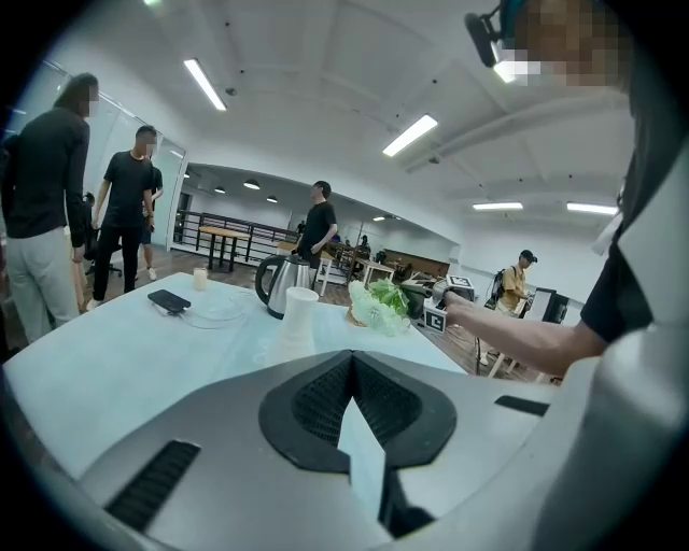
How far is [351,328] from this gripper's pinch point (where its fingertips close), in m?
0.503

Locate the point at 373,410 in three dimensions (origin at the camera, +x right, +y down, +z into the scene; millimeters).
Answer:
(15, 84, 81)

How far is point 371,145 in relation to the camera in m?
3.083

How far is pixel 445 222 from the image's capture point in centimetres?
448.2

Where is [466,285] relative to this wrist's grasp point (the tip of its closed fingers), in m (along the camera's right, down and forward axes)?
(0.284, -0.023, 0.236)

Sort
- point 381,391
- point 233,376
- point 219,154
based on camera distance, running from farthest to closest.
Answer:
point 219,154
point 233,376
point 381,391

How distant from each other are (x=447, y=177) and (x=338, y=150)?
2713mm

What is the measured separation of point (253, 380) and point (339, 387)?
52 mm

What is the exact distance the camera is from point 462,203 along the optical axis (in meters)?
4.083

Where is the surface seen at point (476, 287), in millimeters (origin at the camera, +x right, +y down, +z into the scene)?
(3925, 440, 4189)

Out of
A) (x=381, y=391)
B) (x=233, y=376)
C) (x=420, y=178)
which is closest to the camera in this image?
(x=381, y=391)

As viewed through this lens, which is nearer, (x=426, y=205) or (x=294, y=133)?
(x=294, y=133)

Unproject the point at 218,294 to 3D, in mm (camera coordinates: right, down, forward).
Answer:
(-488, 79, 513)

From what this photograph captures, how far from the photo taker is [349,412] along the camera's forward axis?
0.250 meters

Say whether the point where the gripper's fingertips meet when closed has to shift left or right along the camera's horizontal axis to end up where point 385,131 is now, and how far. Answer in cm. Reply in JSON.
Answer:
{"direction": "right", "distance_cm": 73.0}

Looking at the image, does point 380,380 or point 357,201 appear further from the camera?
point 357,201

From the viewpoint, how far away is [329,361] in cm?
9.1

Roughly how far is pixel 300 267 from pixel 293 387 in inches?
19.01

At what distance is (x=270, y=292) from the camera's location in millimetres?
526

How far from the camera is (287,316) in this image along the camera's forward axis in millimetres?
249

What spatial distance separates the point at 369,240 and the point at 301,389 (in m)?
5.467

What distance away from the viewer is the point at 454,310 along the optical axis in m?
0.310

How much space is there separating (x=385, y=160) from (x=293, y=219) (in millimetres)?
2999

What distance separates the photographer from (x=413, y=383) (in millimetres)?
63

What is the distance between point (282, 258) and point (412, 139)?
255.3 cm

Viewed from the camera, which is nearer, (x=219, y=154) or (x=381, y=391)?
(x=381, y=391)

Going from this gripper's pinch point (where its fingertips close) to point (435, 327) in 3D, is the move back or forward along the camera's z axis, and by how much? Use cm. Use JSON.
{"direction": "forward", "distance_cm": 21.7}
